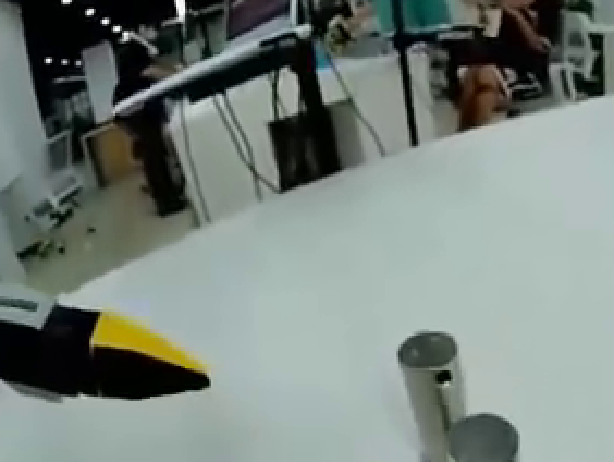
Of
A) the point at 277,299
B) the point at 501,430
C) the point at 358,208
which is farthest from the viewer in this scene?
the point at 358,208

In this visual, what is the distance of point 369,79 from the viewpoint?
1.934 m

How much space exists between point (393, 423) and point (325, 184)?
1.185ft

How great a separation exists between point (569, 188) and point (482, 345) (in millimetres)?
221

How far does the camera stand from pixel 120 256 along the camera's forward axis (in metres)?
2.832

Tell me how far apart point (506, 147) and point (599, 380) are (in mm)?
380

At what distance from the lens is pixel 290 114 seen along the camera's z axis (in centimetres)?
202.1

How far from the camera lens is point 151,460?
21.4 cm

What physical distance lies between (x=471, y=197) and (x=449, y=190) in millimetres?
31

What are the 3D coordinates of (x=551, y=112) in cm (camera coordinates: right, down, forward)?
(35.5, -18.8, 60.8)

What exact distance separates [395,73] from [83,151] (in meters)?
3.796

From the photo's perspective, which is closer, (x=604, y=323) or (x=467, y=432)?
(x=467, y=432)

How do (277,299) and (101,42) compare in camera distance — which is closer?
(277,299)

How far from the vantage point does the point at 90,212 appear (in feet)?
14.317

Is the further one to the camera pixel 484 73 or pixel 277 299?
pixel 484 73

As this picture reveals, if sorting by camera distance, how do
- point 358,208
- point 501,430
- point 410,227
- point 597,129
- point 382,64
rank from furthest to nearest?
point 382,64, point 597,129, point 358,208, point 410,227, point 501,430

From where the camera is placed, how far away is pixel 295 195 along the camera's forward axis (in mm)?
519

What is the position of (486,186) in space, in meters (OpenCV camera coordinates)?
(0.164, -0.043, 0.404)

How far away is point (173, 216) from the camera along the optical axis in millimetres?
3250

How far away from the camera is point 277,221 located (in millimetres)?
460

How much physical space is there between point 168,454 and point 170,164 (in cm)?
352.3

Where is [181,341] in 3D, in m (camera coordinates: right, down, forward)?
(-0.091, 0.073, 0.310)

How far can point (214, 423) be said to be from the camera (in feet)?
0.746
